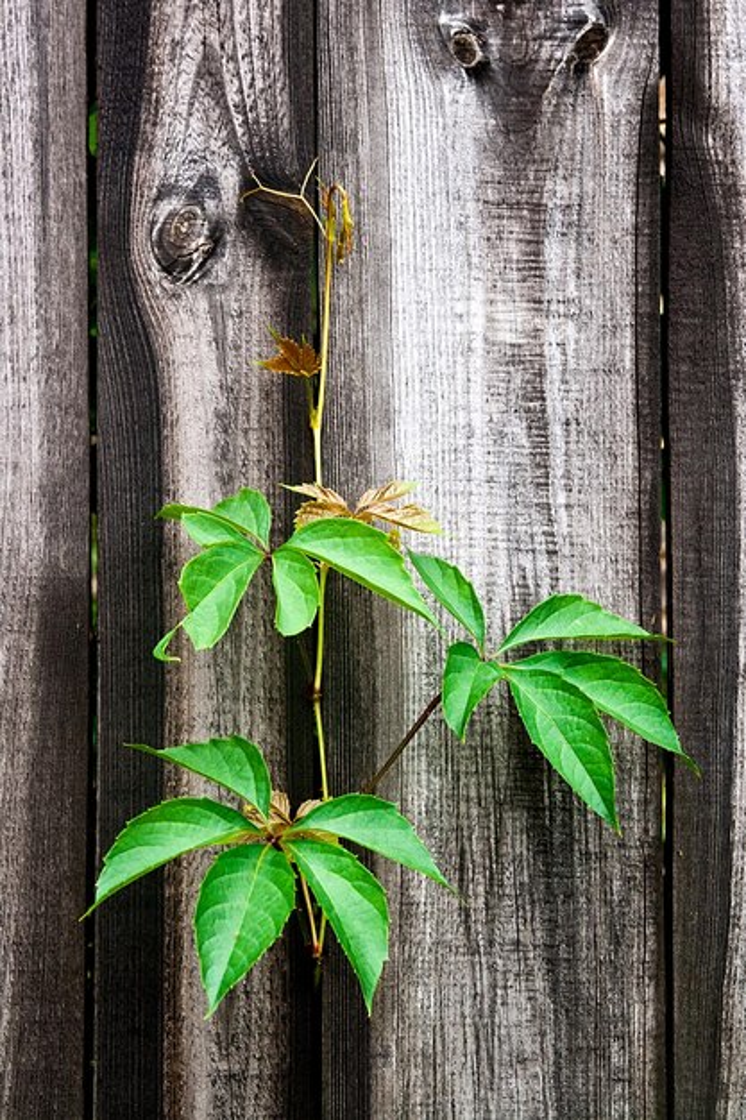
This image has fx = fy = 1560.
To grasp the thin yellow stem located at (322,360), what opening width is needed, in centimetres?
0.4 cm
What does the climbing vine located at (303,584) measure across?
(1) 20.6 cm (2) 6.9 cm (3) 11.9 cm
1
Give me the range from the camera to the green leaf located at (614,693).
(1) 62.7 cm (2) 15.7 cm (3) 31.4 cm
1
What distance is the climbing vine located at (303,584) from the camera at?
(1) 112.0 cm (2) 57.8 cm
2
